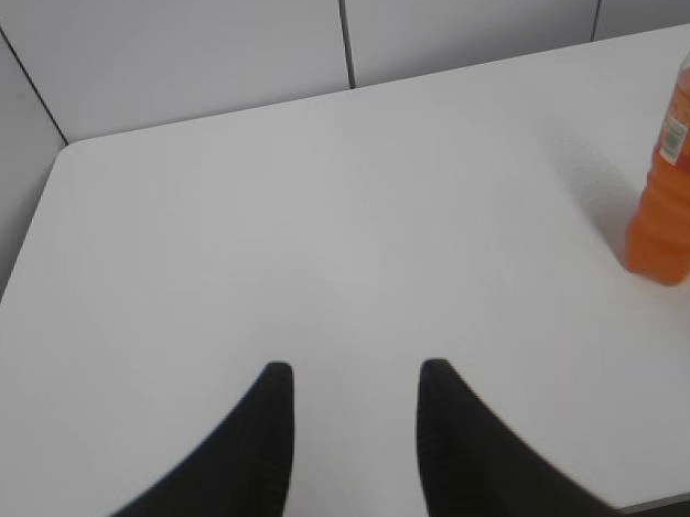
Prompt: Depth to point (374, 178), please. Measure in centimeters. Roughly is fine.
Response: The camera is 57 cm from point (374, 178).

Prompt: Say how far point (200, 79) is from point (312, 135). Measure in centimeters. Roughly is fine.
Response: Roughly 17 cm in a straight line.

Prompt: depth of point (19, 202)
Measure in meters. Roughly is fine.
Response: I'd estimate 0.59 m.

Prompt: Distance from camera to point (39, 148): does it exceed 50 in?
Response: no

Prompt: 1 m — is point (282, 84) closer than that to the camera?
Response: yes

